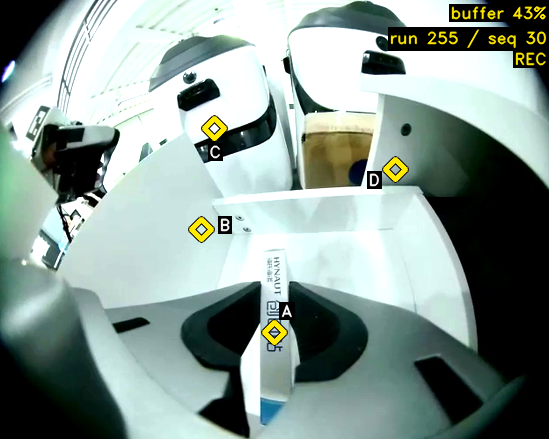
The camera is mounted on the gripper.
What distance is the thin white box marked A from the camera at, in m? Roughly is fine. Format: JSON {"estimate_m": 0.08}
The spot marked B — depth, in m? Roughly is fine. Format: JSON {"estimate_m": 0.18}
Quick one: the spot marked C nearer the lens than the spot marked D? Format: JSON {"estimate": false}
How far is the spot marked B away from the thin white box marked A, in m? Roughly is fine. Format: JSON {"estimate_m": 0.16}
